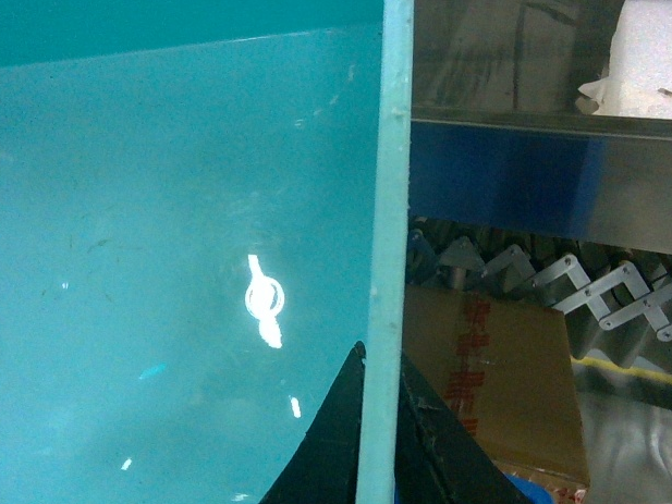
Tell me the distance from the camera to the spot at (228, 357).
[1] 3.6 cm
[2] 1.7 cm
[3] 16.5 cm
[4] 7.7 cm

[3]

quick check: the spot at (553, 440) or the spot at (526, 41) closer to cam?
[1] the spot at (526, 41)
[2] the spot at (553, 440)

[1]

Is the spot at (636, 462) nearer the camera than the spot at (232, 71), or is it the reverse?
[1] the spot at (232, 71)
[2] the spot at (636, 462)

[1]

